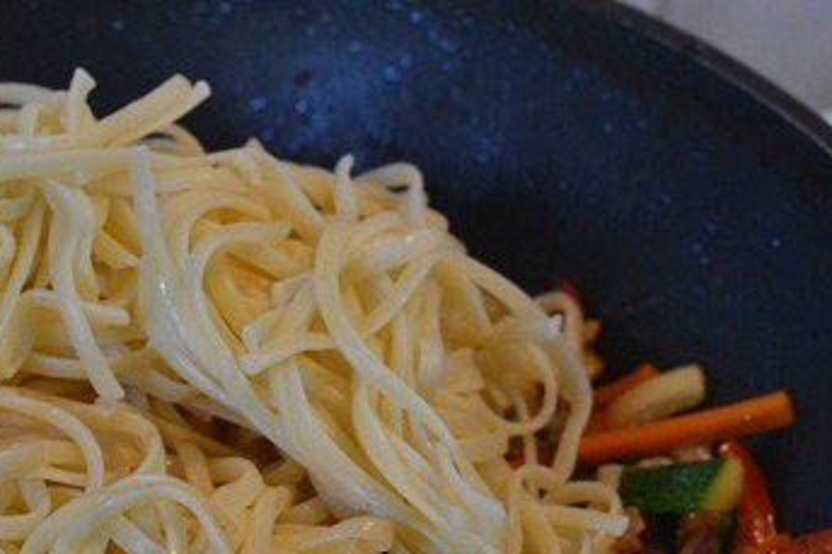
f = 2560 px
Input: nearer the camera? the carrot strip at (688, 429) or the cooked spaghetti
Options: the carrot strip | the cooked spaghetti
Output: the cooked spaghetti
